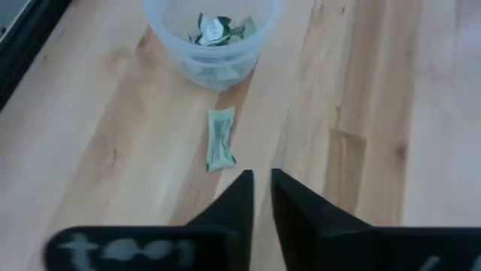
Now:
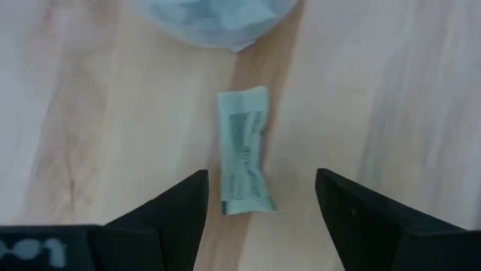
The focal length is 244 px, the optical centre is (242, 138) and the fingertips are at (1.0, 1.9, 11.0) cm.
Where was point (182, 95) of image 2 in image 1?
[189, 109]
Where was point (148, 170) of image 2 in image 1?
[165, 145]
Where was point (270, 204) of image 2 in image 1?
[232, 160]
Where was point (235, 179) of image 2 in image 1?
[214, 151]
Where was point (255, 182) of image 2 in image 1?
[225, 151]
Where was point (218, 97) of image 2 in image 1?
[208, 111]
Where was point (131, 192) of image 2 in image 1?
[152, 157]
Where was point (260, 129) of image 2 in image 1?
[229, 127]
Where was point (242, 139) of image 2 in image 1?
[220, 131]
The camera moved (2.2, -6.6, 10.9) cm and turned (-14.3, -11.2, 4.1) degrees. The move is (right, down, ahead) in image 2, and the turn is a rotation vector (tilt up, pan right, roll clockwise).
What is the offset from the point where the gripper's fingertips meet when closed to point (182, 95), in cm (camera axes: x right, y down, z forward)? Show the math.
In image 1: (189, 109)
Lens distortion: small
With the camera's turn undone = (189, 109) rotated by (14.3, 11.2, -4.1) degrees = (232, 48)
Shift in x = 232 - 182 = 50 px
Pixels from centre = 232 - 242 = -10 px
Depth = (focal length * move right - pixels from centre * move ahead) / shift = (244 * 2.2 - (-10) * 10.9) / 50 = (536.8 - (-109)) / 50 = 645.8 / 50 = 12.9 cm
Right of the camera = (x - centre x) * depth / focal length = (182 - 242) * 12.9 / 244 = -3.2 cm
Down from the camera = (y - centre y) * depth / focal length = (95 - 138) * 12.9 / 244 = -2.3 cm
From the fingertips = (right, down, depth) - fingertips = (-3.2, -2.3, 12.9) - (1.0, 1.9, 11.0) = (-4.2, -4.2, 1.9) cm
Between the fingers? no
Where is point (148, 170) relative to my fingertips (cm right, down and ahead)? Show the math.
In image 1: (165, 145)
Lens distortion: small
With the camera's turn undone = (165, 145) rotated by (14.3, 11.2, -4.1) degrees = (213, 88)
Shift in y = 88 - 170 = -82 px
Pixels from centre = 88 - 138 = -50 px
Depth = (focal length * move down - pixels from centre * move ahead) / shift = (244 * (-6.6) - (-50) * 10.9) / (-82) = (-1610.4 - (-545)) / (-82) = -1065.4 / (-82) = 13.0 cm
Right of the camera = (x - centre x) * depth / focal length = (148 - 242) * 13.0 / 244 = -5.0 cm
Down from the camera = (y - centre y) * depth / focal length = (170 - 138) * 13.0 / 244 = 1.7 cm
From the fingertips = (right, down, depth) - fingertips = (-5.0, 1.7, 13.0) - (1.0, 1.9, 11.0) = (-6.0, -0.2, 2.0) cm
Between the fingers? no
